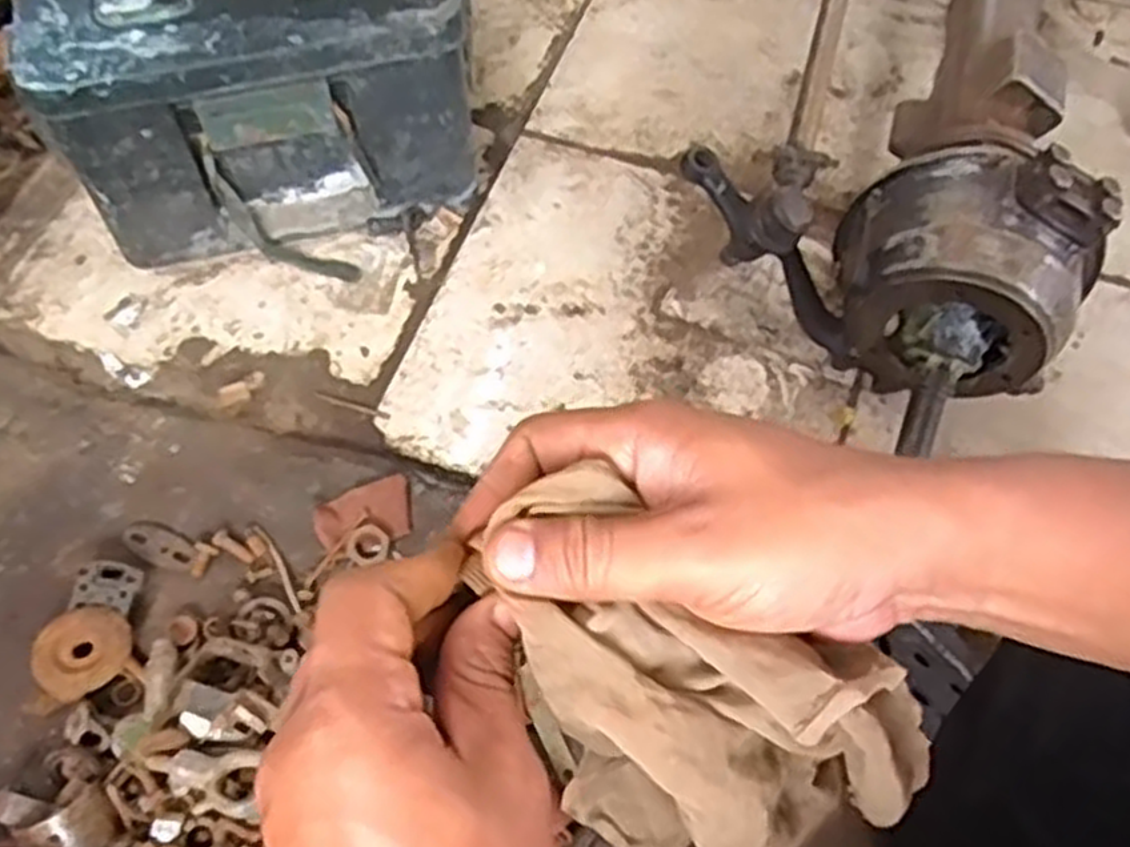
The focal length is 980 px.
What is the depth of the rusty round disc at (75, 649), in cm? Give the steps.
Endpoints: (29, 655), (131, 655)
True span ≈ 7.8 cm
Span in the image = 131 - 29 = 102 px
Distance = focal length · true span / span in the image = 980 · 7.8 / 102 = 74.9 cm
